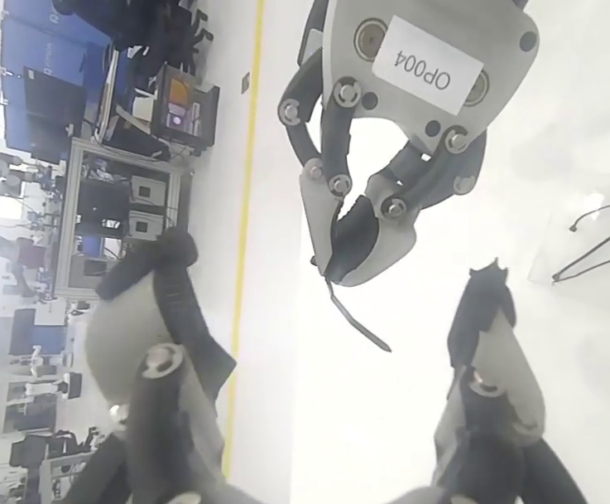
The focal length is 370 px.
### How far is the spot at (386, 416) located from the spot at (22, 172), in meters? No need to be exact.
Roughly 3.76 m

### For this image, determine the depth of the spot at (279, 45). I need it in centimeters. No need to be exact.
Roughly 237 cm

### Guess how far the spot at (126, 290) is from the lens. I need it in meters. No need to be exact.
Roughly 0.10 m

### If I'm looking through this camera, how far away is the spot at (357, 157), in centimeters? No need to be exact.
Roughly 56 cm

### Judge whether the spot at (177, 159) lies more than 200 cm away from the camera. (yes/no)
Yes

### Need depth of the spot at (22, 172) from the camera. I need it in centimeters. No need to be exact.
Roughly 322 cm

